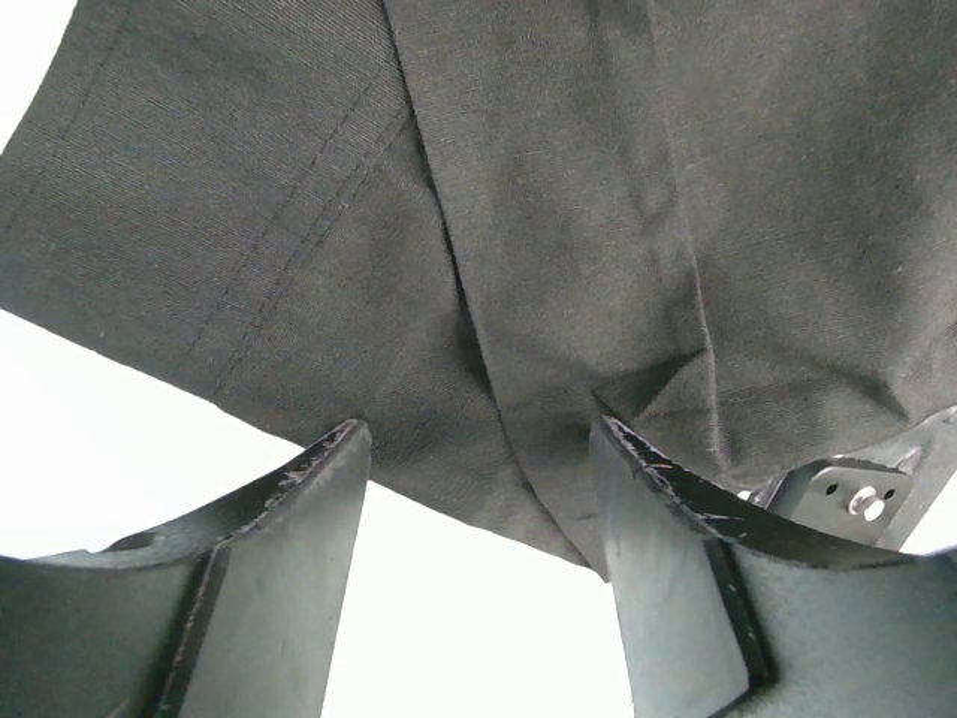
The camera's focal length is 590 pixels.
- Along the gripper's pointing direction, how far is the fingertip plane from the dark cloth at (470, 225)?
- Something like 2.4 centimeters.
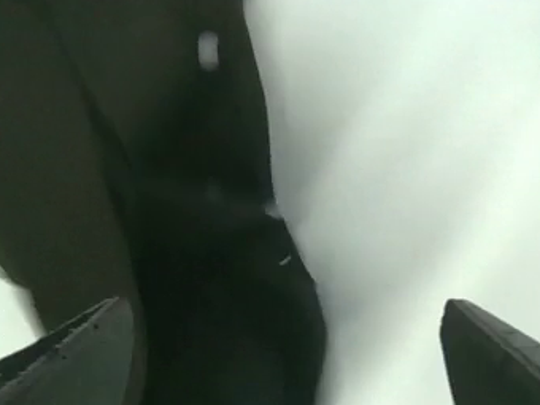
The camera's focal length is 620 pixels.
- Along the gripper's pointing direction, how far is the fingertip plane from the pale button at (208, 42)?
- Something like 28.1 centimeters.
